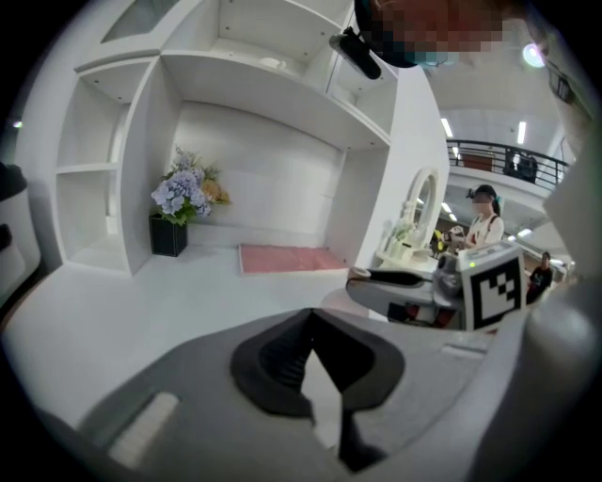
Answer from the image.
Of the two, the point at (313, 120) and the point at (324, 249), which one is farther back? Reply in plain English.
Of the point at (313, 120) and the point at (324, 249), the one sitting further away is the point at (324, 249).
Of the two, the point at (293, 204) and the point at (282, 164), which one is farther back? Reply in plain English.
Of the point at (293, 204) and the point at (282, 164), the one sitting further away is the point at (293, 204).
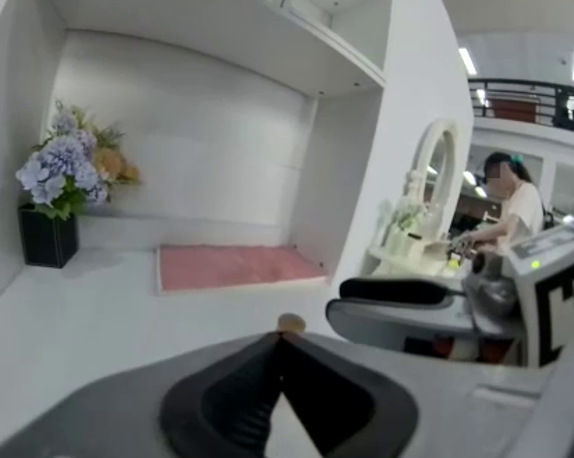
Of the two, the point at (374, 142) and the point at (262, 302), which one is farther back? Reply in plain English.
Of the point at (374, 142) and the point at (262, 302), the one sitting further away is the point at (374, 142).
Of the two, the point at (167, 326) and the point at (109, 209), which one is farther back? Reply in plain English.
Of the point at (167, 326) and the point at (109, 209), the one sitting further away is the point at (109, 209).
